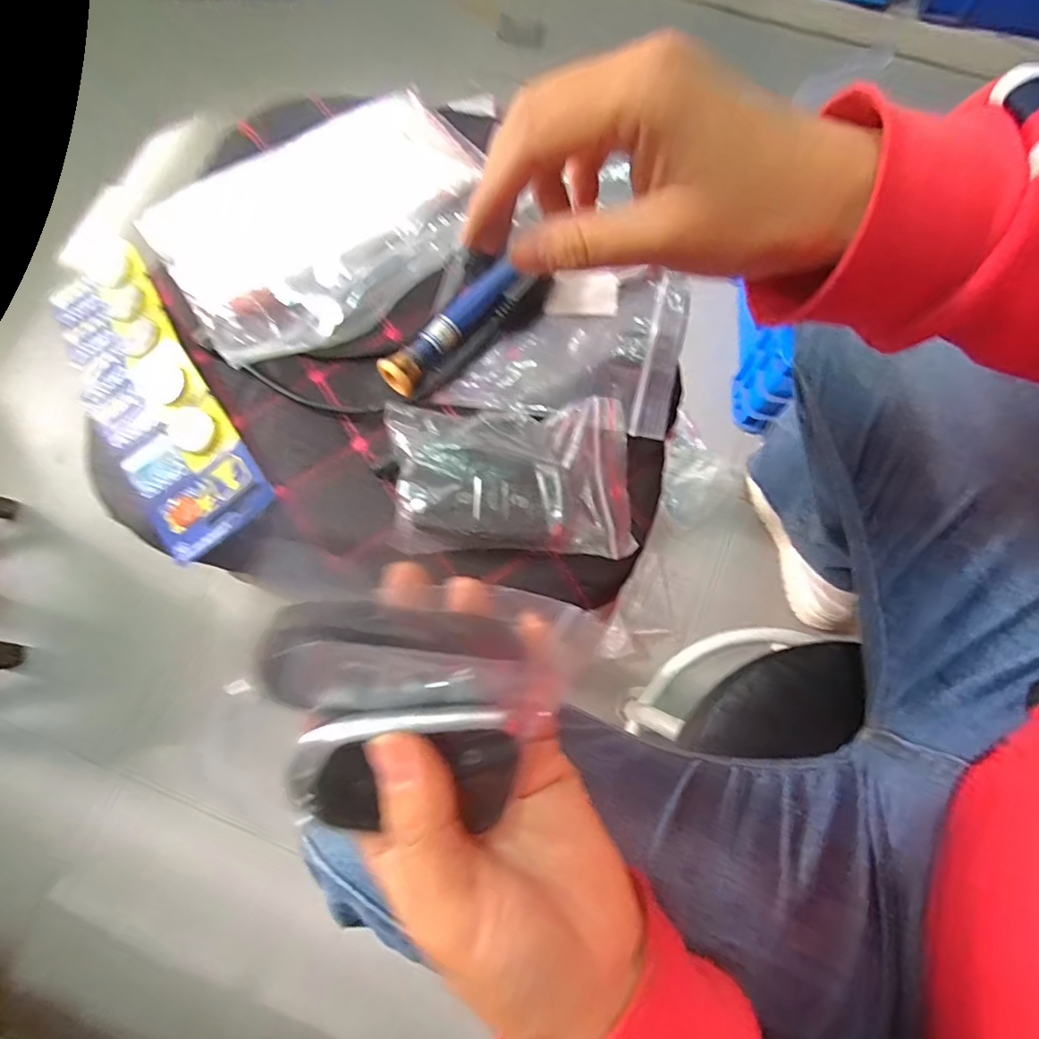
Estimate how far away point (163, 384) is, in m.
0.254
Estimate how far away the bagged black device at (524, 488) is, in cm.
23.2
